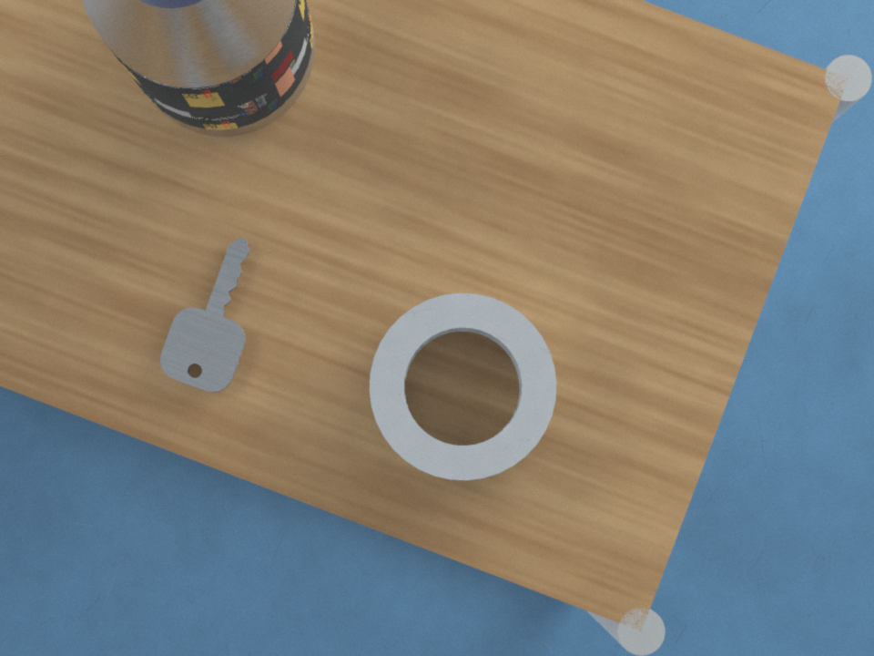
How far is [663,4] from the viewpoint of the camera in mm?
1005

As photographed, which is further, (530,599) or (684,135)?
(530,599)

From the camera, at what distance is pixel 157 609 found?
99.0 centimetres

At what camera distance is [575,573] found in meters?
0.665

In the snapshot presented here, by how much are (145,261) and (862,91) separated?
207 mm

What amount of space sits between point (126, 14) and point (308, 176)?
0.128 metres

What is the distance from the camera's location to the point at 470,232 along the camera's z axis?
2.198ft

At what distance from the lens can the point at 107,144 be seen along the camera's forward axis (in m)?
0.671

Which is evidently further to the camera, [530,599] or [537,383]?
[530,599]

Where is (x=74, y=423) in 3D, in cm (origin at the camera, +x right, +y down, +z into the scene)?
(-15.1, 4.0, 99.5)

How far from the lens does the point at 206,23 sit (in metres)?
0.550

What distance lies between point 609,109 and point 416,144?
55mm

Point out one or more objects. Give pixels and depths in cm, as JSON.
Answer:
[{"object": "key", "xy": [208, 333], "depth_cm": 66.5}]

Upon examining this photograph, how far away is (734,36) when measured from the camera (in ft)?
2.208

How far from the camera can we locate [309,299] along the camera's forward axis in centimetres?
66.9

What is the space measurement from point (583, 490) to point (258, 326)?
101 mm

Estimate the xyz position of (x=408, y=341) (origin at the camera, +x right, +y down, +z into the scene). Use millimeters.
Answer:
(-8, 4, 649)
